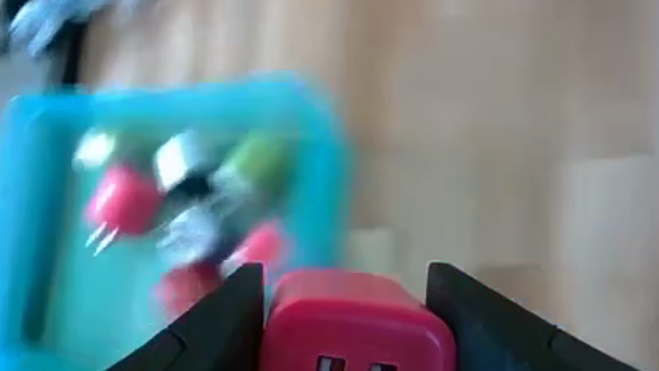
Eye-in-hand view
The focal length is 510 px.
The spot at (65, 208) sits 16.0 inches from the camera.
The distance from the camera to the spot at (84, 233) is 15.4 inches.
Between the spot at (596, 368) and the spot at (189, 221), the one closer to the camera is the spot at (596, 368).
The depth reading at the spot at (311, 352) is 3.2 inches.
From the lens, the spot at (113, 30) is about 17.0 inches away.
